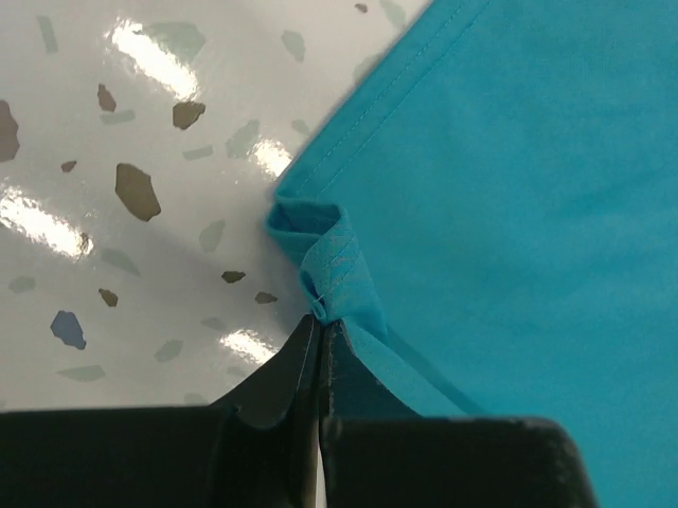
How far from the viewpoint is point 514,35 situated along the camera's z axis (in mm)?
183

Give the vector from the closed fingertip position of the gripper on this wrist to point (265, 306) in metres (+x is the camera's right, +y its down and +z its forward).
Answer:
(-0.025, -0.004, 0.024)

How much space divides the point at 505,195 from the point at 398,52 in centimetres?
8.2

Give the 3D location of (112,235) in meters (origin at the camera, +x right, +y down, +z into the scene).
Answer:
(-0.083, -0.008, 0.146)

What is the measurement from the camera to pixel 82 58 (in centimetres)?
13.2

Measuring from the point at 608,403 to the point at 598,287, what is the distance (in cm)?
7.5

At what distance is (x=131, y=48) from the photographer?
0.14m

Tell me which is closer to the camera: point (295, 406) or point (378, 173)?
point (295, 406)

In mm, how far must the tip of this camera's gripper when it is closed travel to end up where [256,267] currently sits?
39

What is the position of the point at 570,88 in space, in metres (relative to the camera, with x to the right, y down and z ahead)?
(0.108, -0.081, 0.196)

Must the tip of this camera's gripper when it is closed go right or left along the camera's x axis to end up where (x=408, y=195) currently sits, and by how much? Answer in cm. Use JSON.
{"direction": "right", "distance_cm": 3.6}

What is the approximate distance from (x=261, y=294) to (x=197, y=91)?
0.08m

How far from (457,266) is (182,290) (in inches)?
4.82

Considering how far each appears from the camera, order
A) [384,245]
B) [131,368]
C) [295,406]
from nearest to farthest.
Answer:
[295,406] < [131,368] < [384,245]

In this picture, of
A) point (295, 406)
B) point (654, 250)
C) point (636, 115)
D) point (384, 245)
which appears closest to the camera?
point (295, 406)

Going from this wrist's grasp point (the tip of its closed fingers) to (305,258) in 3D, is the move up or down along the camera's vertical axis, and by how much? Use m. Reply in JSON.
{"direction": "up", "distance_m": 0.024}

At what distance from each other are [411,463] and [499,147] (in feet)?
0.61

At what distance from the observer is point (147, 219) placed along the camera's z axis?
0.15 m

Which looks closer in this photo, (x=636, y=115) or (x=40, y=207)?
(x=40, y=207)

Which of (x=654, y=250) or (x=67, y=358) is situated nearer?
(x=67, y=358)

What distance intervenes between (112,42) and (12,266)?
82 mm

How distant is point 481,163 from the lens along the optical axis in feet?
0.62

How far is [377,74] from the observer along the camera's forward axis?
16.7cm

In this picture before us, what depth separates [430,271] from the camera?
0.19 m

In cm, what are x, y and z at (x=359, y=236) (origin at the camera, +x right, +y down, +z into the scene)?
(0.6, -0.9, 17.9)

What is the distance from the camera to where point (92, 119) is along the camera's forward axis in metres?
0.14

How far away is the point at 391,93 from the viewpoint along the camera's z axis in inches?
6.74
